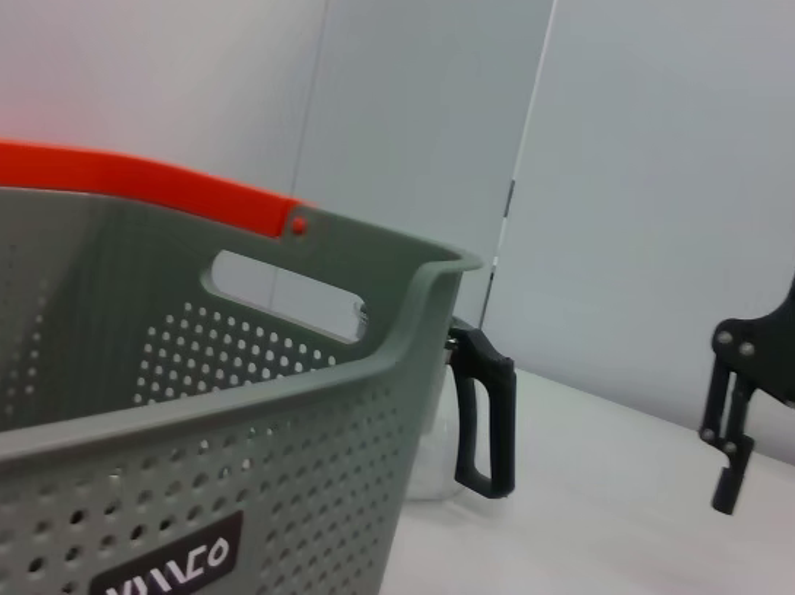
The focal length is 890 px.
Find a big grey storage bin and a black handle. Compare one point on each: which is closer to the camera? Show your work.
Big grey storage bin: pixel (181, 441), depth ≈ 25.3 cm
Black handle: pixel (476, 360), depth ≈ 57.2 cm
Depths: 25.3 < 57.2
Closer: big grey storage bin
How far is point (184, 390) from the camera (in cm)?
49.9
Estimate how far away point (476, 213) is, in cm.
94.4
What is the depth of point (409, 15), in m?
0.745
